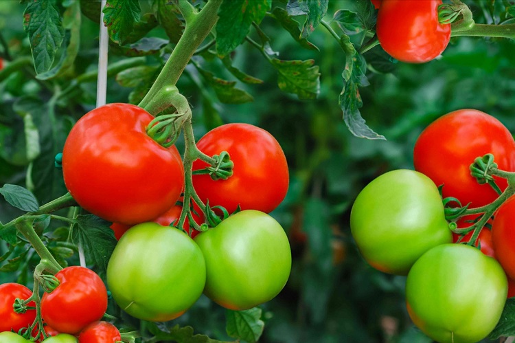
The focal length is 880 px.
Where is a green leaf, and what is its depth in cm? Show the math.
Position in the image: (95, 238)
Opposite edges: (82, 215), (106, 268)
Size in pixels = sqrt((106 - 82)^2 + (268 - 215)^2) = 58 px
Real size: about 4.0 cm
Depth = focal length * real size / size in pixels = 880 * 4.0 / 58 = 60.7 cm
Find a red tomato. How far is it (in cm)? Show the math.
Position in the image: (120, 166)
Opposite edges: (76, 123), (165, 209)
Size in pixels = sqrt((165 - 76)^2 + (209 - 123)^2) = 124 px
Real size: about 8.1 cm
Depth = focal length * real size / size in pixels = 880 * 8.1 / 124 = 57.5 cm
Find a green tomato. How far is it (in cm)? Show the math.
Position in the image: (398, 220)
Opposite edges: (373, 266), (423, 175)
Size in pixels = sqrt((423 - 373)^2 + (266 - 175)^2) = 104 px
Real size: about 7.6 cm
Depth = focal length * real size / size in pixels = 880 * 7.6 / 104 = 64.3 cm
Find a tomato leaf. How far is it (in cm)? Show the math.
Position in the image: (224, 88)
Opposite edges: (193, 64), (250, 102)
Size in pixels = sqrt((250 - 193)^2 + (102 - 64)^2) = 69 px
Real size: about 6.3 cm
Depth = focal length * real size / size in pixels = 880 * 6.3 / 69 = 80.3 cm
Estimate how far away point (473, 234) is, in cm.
63.2
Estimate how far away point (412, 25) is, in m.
0.623
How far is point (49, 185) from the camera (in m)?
0.886
